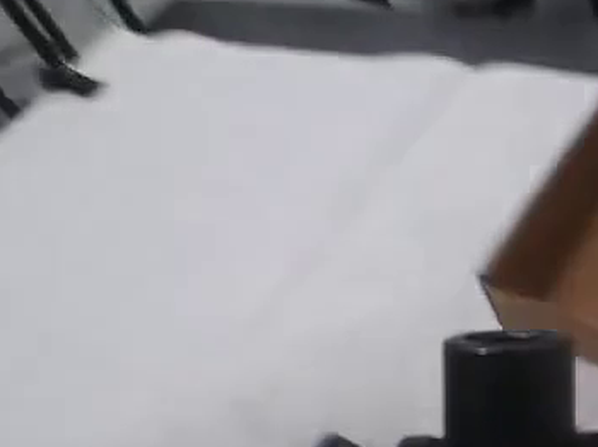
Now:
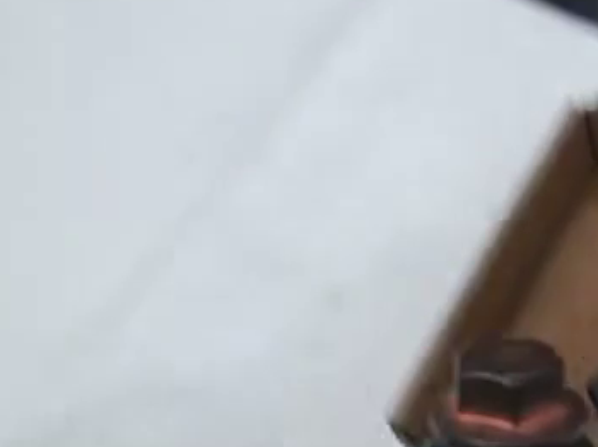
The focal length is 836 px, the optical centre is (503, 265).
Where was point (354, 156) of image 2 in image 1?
[444, 179]
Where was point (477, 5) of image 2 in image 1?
[528, 75]
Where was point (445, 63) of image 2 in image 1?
[507, 113]
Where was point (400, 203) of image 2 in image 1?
[482, 201]
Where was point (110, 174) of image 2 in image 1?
[263, 222]
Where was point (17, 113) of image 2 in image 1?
[193, 198]
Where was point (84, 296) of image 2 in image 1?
[247, 297]
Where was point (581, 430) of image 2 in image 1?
on the gripper
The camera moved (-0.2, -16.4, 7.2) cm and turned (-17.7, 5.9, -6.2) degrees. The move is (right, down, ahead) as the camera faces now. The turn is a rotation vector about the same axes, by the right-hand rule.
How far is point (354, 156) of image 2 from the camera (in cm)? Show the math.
In image 1: (444, 179)
Lens distortion: small
Without the rotation = (444, 179) rotated by (17.7, -5.9, 6.2) degrees = (373, -114)
Parallax in y = -114 - 156 = -270 px
Pixels from centre = -114 - 265 = -379 px
Depth = (focal length * move down - pixels from centre * move ahead) / parallax = (836 * (-16.4) - (-379) * 7.2) / (-270) = (-13710.4 - (-2728.8)) / (-270) = -10981.6 / (-270) = 40.7 cm
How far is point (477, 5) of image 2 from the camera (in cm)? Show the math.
In image 1: (528, 75)
Lens distortion: small
Without the rotation = (528, 75) rotated by (17.7, -5.9, 6.2) degrees = (477, -228)
Parallax in y = -228 - 5 = -233 px
Pixels from centre = -228 - 265 = -493 px
Depth = (focal length * move down - pixels from centre * move ahead) / parallax = (836 * (-16.4) - (-493) * 7.2) / (-233) = (-13710.4 - (-3549.6)) / (-233) = -10160.8 / (-233) = 43.6 cm
